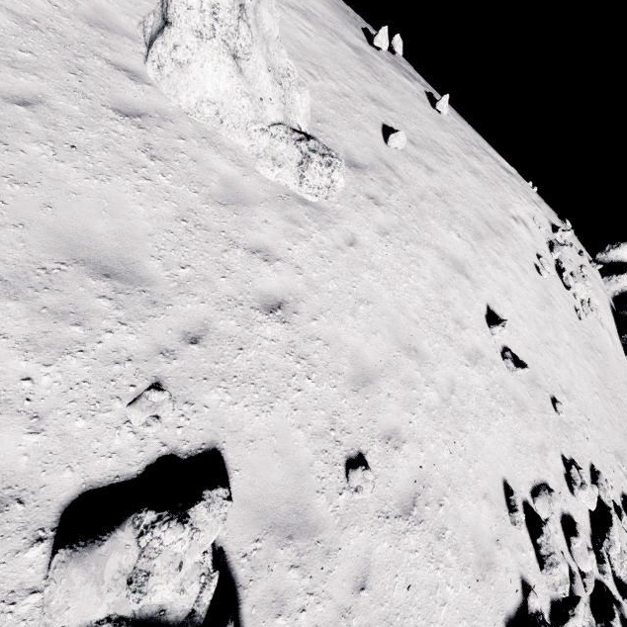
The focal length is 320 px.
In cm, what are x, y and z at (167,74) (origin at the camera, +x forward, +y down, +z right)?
(595, -450, -275)

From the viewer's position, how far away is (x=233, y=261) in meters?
5.35

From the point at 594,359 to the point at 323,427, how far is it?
1570 cm

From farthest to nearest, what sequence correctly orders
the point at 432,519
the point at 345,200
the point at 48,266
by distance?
1. the point at 345,200
2. the point at 432,519
3. the point at 48,266

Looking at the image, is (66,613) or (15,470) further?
(15,470)

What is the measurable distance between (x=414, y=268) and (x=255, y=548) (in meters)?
6.97

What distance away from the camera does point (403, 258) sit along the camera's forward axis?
27.2ft

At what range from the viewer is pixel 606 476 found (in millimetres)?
10503

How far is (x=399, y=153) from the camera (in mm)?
10598

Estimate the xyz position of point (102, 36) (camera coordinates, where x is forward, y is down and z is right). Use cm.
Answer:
(586, -514, -391)

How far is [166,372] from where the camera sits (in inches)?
160

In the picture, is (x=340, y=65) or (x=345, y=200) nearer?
(x=345, y=200)

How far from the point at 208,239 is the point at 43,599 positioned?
4.49 m

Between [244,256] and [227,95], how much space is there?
3337 millimetres

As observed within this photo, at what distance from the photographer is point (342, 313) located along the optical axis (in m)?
6.30

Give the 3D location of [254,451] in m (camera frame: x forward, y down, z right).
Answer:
(4.28, 1.86, -0.79)

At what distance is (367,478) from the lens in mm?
5018

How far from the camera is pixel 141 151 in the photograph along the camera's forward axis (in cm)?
523

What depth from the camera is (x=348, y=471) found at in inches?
197

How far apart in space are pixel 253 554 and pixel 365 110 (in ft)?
39.3

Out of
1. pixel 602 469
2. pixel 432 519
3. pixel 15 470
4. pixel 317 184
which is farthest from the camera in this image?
pixel 602 469

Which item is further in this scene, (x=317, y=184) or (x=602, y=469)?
(x=602, y=469)

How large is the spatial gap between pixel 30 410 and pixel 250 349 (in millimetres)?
2545
